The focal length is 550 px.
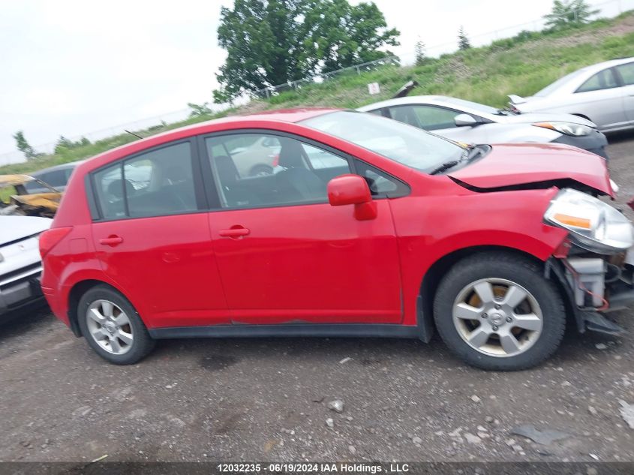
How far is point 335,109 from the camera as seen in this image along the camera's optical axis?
14.0ft

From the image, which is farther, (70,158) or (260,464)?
(70,158)

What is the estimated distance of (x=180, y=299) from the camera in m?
3.91

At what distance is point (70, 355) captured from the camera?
482cm

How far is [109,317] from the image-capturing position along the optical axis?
169 inches

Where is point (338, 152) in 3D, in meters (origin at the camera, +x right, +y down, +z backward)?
(0.13, -0.52, -3.37)

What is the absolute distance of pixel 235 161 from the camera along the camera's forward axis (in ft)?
12.1

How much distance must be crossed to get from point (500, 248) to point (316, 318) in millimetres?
1222

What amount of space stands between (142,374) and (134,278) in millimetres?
754

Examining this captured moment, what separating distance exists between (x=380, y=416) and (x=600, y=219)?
1608 mm

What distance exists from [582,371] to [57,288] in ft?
12.5

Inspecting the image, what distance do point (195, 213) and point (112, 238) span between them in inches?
29.4

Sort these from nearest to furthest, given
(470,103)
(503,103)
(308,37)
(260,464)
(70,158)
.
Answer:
(260,464) → (470,103) → (503,103) → (70,158) → (308,37)

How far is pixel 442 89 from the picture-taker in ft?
73.2

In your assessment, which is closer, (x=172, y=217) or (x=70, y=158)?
(x=172, y=217)

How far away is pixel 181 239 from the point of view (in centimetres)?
373

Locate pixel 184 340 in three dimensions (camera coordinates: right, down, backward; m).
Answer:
(-1.13, 0.88, -4.68)

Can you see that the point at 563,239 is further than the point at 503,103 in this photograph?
No

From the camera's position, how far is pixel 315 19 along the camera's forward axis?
4638cm

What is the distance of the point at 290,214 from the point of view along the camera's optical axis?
341 cm

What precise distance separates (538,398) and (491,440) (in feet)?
1.39

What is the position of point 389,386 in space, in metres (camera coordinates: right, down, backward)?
(0.43, 0.89, -3.29)

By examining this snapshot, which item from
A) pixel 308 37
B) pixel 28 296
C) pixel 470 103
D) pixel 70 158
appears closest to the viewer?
pixel 28 296
